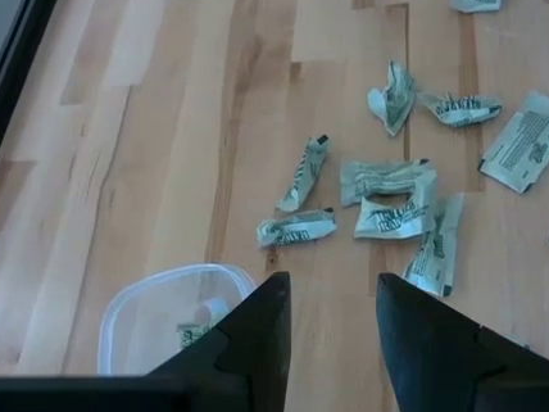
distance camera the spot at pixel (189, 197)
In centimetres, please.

Somewhere near 30.2 centimetres.

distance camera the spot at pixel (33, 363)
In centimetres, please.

Somewhere near 29.2 centimetres.

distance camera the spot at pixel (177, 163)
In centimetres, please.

Somewhere near 31.7 centimetres.

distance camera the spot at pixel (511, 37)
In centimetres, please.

Somewhere near 26.7 centimetres.

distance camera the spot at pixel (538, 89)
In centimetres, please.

Somewhere near 24.8 centimetres.

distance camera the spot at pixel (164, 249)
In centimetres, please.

Somewhere near 29.2 centimetres.

